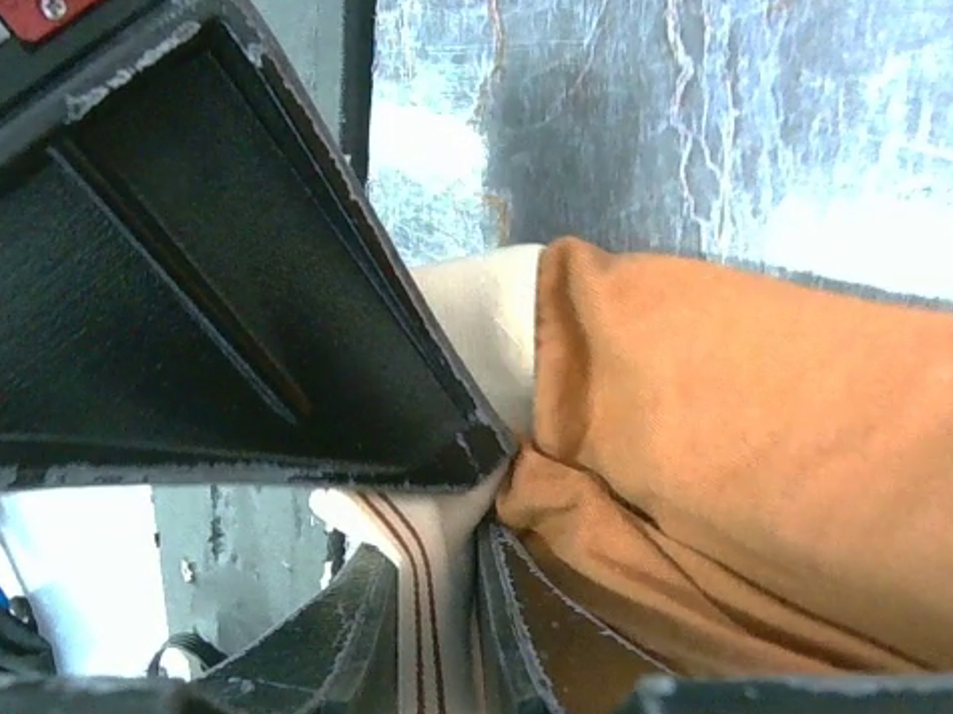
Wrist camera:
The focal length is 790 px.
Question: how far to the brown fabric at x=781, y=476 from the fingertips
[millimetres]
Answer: roughly 65 millimetres

